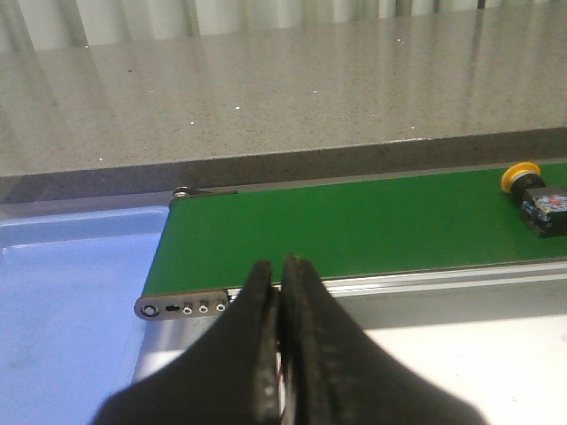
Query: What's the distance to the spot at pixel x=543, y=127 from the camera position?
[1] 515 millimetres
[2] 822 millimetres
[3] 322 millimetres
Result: 1
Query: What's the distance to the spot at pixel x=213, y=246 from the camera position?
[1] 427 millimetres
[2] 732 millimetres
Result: 1
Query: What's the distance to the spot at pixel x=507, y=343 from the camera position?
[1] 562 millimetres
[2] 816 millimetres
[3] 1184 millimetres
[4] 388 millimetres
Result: 4
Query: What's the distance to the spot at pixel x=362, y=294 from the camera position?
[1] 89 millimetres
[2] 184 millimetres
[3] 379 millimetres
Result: 3
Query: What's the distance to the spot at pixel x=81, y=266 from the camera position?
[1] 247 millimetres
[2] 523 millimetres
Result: 2
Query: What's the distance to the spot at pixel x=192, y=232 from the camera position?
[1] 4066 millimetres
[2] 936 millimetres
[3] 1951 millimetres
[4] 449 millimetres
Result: 4
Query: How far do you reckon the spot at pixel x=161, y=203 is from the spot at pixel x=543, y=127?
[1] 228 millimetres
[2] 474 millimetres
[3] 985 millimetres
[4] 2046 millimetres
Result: 2
